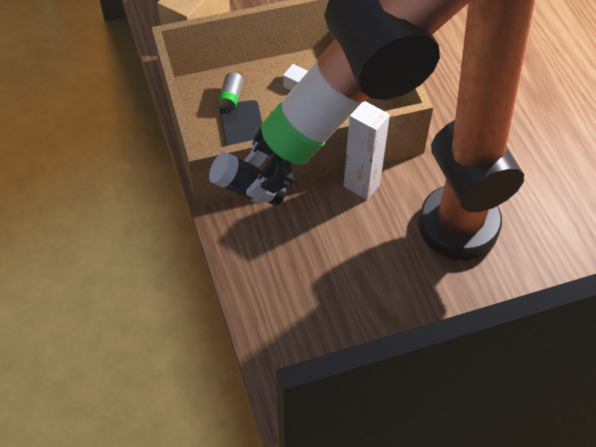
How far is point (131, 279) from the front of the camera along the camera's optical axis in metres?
2.349

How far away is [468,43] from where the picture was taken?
1072mm

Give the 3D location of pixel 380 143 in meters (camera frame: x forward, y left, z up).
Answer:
(1.377, -0.127, 0.123)

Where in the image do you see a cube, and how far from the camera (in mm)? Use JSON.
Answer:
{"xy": [293, 76], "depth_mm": 1582}

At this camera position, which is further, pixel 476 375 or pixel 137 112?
pixel 137 112

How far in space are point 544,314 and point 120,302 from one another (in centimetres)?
165.5

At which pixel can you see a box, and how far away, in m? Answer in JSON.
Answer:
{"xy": [365, 149], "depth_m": 1.377}

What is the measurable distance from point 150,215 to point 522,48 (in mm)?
1562

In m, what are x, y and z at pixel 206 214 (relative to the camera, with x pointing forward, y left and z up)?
(1.459, 0.149, 0.014)

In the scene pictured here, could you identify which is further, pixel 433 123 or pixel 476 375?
pixel 433 123

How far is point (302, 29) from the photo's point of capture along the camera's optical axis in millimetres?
1614

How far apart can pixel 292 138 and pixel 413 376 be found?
0.357m

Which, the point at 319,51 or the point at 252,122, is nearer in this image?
the point at 252,122

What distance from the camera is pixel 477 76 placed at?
1099 mm

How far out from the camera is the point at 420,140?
1.497m

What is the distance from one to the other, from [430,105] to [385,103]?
168 mm

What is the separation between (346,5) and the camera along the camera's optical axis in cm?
99.9

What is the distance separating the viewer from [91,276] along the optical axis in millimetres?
2353

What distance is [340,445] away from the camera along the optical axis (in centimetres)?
92.4
